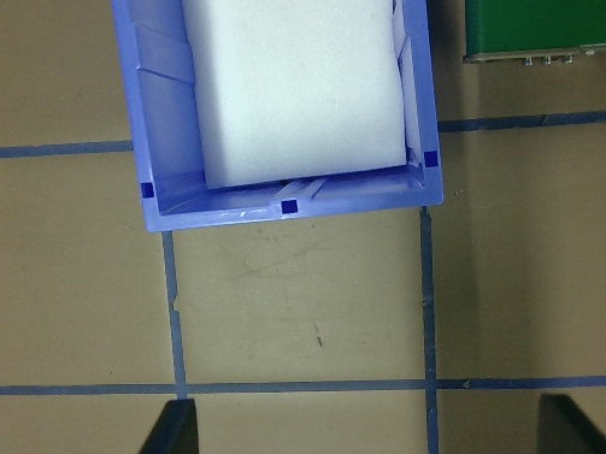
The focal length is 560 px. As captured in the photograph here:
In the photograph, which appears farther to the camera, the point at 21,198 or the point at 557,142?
the point at 21,198

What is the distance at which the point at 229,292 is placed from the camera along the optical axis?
55.4 centimetres

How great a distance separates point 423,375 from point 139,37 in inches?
15.40

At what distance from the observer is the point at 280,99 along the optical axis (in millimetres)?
472

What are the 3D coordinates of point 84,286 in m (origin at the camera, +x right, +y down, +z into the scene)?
(-0.221, 0.060, 0.575)

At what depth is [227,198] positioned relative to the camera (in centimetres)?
45.2

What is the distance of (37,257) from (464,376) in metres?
0.441

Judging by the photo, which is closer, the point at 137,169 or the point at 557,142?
the point at 137,169

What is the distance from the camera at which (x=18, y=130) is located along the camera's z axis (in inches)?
21.81

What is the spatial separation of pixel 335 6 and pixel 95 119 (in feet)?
0.836

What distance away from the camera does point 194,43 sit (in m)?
0.474

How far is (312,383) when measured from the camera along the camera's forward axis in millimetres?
560

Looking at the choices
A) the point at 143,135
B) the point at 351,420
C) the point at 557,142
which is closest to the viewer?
the point at 143,135

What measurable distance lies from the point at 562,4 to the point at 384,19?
0.134 meters

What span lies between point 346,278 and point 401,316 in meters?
0.064

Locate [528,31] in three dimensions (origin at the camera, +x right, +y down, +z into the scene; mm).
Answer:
(169, -147, 409)

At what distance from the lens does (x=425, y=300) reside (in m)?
0.528

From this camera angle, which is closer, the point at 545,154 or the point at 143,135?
the point at 143,135

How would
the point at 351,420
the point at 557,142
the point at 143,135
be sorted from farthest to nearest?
the point at 351,420
the point at 557,142
the point at 143,135

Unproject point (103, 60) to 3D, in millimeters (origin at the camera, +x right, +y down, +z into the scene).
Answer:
(-189, -157, 529)

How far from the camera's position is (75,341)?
58.8cm

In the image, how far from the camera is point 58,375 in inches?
23.52

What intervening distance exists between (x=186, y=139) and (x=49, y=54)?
19.2 centimetres
